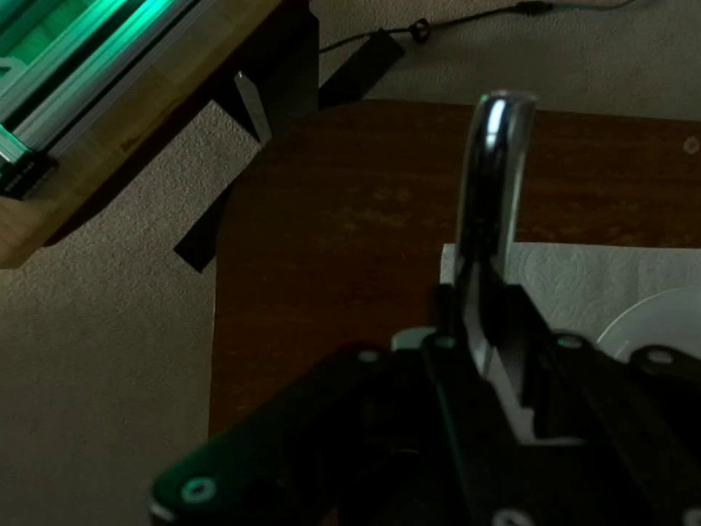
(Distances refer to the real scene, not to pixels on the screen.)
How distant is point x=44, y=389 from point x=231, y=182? 57.1 centimetres
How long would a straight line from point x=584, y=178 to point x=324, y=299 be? 24.7 centimetres
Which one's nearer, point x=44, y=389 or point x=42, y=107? point x=42, y=107
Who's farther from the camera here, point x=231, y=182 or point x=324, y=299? point x=231, y=182
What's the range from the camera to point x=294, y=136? 44.3 centimetres
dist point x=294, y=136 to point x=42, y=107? 17.7 centimetres
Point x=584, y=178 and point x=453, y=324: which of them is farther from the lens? point x=584, y=178
